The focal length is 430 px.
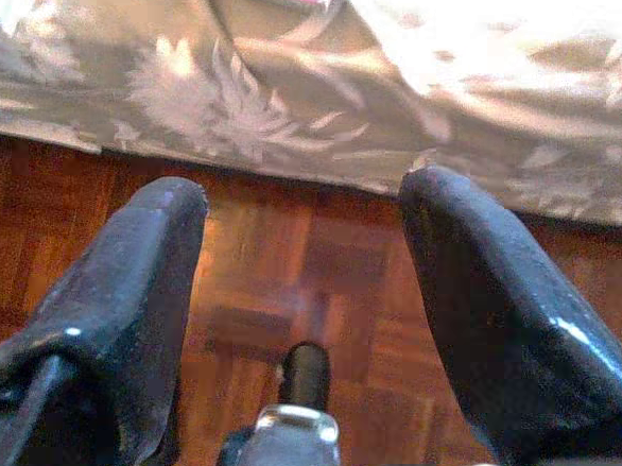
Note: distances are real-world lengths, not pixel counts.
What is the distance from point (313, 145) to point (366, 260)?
0.313 meters

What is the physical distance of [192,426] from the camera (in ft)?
2.193

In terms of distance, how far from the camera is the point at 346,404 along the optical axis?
664 millimetres

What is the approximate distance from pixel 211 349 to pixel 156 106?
0.439 metres

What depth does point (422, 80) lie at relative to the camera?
0.890 ft

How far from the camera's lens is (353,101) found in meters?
0.301

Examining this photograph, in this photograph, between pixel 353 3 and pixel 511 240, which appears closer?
pixel 511 240

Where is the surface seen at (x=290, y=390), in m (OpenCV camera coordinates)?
(-0.030, 0.216, 0.586)

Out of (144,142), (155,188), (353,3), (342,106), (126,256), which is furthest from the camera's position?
(144,142)

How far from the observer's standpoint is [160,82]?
0.303 m

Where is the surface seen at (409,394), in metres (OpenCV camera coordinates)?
(0.150, 0.249, 0.662)

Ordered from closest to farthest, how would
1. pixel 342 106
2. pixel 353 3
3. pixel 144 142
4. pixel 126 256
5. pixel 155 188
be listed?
pixel 126 256
pixel 155 188
pixel 353 3
pixel 342 106
pixel 144 142

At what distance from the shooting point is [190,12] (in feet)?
0.838

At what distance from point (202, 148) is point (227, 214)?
0.806 ft

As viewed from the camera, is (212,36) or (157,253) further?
(212,36)

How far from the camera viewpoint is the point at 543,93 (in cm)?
27.3

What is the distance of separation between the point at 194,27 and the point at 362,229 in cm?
45.9

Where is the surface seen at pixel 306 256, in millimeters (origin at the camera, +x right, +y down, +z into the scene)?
(-9, 37, 677)

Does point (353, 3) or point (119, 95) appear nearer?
point (353, 3)

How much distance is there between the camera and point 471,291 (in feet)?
0.230

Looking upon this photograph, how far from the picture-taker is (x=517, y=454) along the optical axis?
65mm

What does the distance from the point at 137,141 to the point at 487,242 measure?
0.472 meters
